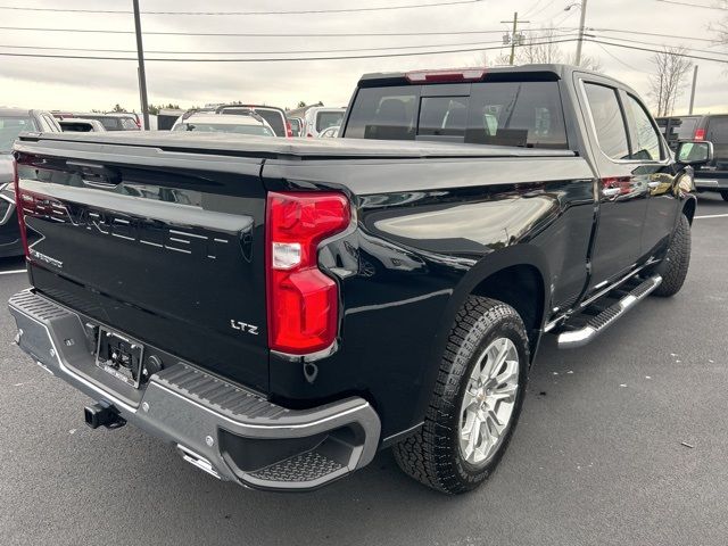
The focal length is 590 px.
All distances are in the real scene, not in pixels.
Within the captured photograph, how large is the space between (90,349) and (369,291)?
144 centimetres

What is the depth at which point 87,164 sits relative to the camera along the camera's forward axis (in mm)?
2291

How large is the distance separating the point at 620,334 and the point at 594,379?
1047 millimetres

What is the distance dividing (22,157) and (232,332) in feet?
5.12

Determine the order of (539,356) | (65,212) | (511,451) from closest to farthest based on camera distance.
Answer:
(65,212)
(511,451)
(539,356)

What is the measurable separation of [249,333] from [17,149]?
1669 millimetres

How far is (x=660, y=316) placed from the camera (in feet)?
17.3

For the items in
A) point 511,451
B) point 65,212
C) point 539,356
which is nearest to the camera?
point 65,212

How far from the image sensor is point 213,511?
2539 millimetres

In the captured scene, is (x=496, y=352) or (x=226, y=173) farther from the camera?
(x=496, y=352)

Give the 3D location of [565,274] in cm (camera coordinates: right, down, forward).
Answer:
(108, 1, 317)

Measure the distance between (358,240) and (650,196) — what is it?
10.3 ft

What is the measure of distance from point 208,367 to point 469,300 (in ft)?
3.61

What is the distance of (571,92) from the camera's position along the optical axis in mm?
3391

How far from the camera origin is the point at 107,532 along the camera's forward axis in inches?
94.0

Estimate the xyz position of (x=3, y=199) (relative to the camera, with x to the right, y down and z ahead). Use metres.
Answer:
(-3.84, -0.78, 6.33)

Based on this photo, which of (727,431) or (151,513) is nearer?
(151,513)

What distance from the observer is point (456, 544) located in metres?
2.37

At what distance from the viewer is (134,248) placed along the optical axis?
2156 millimetres

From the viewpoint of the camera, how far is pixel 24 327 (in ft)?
8.86

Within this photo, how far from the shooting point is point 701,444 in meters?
3.14

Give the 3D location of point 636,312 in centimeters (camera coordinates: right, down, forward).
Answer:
(248, 36, 541)

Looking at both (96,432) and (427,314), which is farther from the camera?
(96,432)
